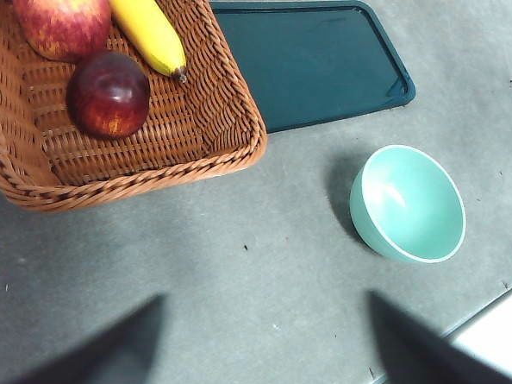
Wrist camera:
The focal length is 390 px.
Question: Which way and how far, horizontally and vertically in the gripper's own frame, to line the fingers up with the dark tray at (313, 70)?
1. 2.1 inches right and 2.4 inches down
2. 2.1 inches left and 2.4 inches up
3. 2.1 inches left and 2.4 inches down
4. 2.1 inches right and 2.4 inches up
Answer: 4

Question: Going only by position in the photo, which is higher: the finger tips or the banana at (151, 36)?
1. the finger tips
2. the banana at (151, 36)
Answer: 2

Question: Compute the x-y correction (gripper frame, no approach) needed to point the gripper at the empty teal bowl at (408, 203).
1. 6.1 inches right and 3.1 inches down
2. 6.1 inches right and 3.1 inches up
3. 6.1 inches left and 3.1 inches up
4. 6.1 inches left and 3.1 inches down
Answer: 1

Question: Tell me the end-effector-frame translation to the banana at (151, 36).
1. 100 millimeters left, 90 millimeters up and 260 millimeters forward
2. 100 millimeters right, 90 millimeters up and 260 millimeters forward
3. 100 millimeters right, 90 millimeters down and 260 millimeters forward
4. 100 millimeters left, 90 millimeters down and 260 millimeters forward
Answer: 1

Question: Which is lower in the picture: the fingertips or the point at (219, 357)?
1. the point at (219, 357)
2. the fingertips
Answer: 1

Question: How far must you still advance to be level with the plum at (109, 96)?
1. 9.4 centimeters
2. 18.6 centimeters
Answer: 2

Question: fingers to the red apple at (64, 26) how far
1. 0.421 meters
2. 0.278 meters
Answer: 2

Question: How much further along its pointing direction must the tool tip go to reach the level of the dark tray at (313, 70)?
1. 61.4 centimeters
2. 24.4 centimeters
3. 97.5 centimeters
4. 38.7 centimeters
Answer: 4

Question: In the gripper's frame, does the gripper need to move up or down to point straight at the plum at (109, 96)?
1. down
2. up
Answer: 2

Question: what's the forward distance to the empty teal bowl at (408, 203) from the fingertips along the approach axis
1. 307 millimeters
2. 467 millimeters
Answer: 1

